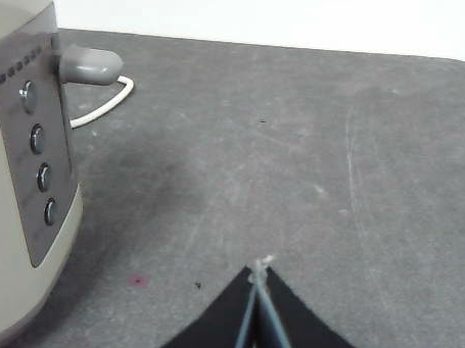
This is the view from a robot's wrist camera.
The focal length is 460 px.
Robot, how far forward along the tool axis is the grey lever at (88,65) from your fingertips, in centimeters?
13.1 cm
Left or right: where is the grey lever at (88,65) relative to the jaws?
Left
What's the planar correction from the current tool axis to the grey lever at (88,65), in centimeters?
Left 9.1 cm, up 4.4 cm
